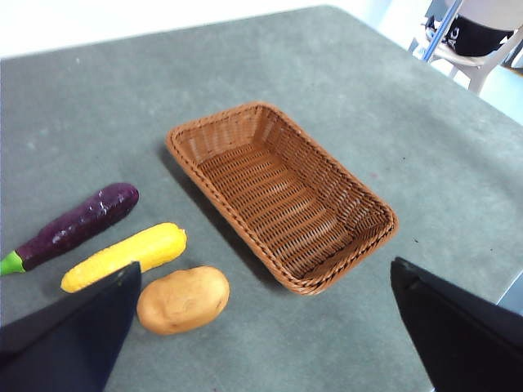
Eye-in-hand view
Tell me if the purple eggplant is further right than the fingers. Reply YES or NO.
NO

Need to know: does aligning with the tan potato require a leftward move of the jaws? Reply YES or NO.
YES

how much further does the gripper need to advance to be level with the brown wicker basket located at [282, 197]
Answer in cm. Just the number.
39.6

Operator question: is the brown wicker basket to the gripper's left in this view? Reply YES or NO.
NO

How far is the purple eggplant in front of your fingers, counting only the gripper's forward direction (cm)? Just the number.
26.7

How far must I push the gripper forward so the fingertips line up with the tan potato (cm)? Just the number.
18.9

In the end effector frame, what up/down move lines me up with the tan potato (cm)? Just the number. Use signs: + is down.
14.9

